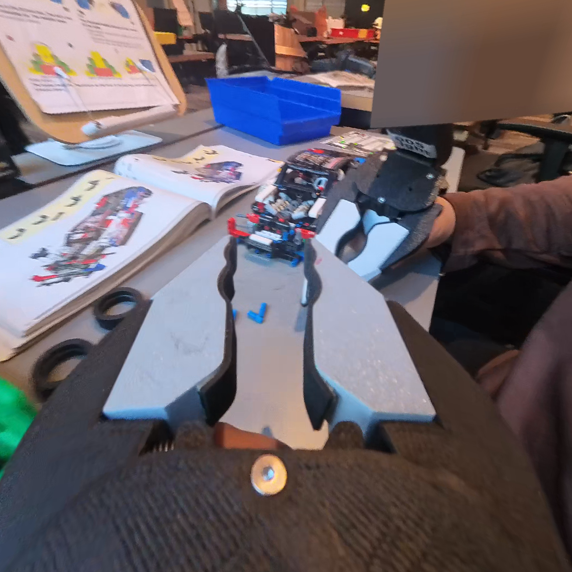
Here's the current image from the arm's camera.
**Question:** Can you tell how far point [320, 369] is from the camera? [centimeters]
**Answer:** The estimated depth of point [320, 369] from the camera is 7.4cm.

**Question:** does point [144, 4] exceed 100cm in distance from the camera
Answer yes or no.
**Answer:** yes

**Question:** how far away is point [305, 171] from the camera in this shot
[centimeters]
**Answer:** Point [305, 171] has a depth from the camera of 38.9cm.

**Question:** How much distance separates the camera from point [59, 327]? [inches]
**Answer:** Seen from the camera, point [59, 327] lies at a depth of 9.9in.

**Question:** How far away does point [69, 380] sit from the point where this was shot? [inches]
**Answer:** Point [69, 380] has a depth from the camera of 2.7in.

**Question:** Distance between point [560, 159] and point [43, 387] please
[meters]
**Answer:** As the crow flies, point [560, 159] to point [43, 387] is 1.271m.

